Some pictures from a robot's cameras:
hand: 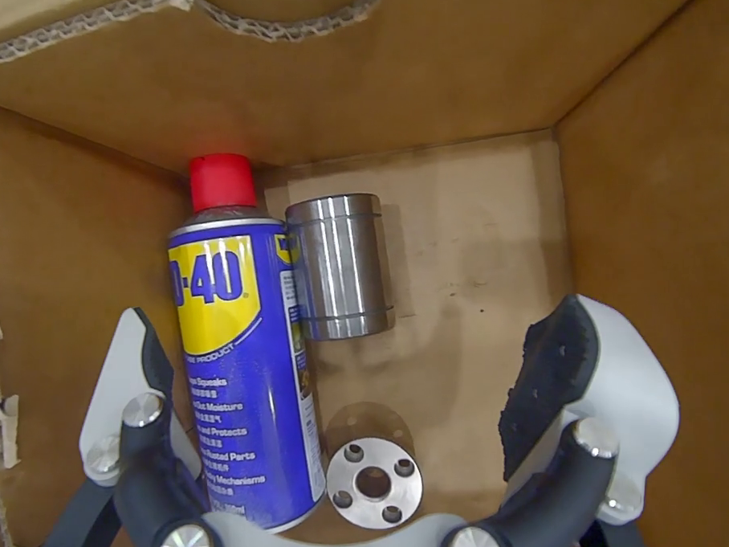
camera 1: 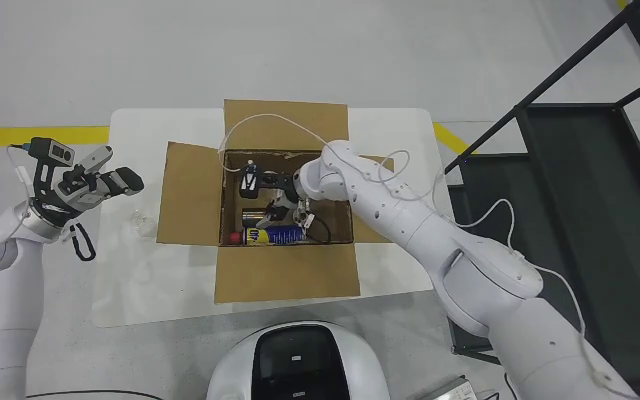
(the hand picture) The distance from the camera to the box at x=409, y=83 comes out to 141 millimeters.
